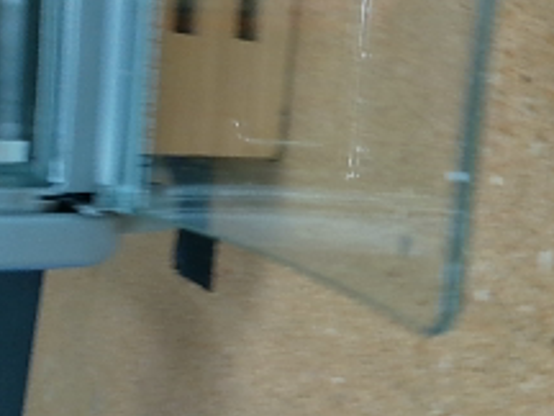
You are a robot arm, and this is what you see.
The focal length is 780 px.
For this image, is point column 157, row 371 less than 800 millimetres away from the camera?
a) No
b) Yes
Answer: b
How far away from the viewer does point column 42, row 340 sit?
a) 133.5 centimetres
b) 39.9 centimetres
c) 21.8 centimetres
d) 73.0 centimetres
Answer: d
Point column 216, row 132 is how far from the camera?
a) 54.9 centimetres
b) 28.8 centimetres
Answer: b
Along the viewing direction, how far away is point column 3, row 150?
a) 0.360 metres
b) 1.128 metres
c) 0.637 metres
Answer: a
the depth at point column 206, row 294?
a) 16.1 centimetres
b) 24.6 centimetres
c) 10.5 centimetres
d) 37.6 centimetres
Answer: d
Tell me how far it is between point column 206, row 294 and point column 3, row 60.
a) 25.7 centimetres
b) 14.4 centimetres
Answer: b
